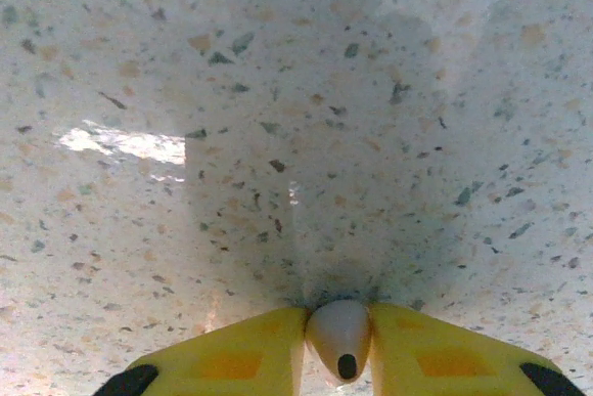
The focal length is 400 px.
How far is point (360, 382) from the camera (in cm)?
11.0
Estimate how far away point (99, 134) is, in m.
0.063
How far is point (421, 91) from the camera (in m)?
0.062
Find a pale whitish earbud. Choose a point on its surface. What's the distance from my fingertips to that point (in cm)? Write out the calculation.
Where the fingertips would meet: pixel (334, 321), depth ~ 9.3 cm
Pale whitish earbud: pixel (337, 335), depth ~ 7.8 cm
Forward = object depth - fingertip depth = 7.8 - 9.3 = -1.5 cm
Right of the fingertips ~ 0.0 cm
Down from the fingertips ~ -0.3 cm
Distance = sqrt(forward**2 + right**2 + down**2) = sqrt((-1.5)**2 + 0.0**2 + (-0.3)**2) = 1.5 cm
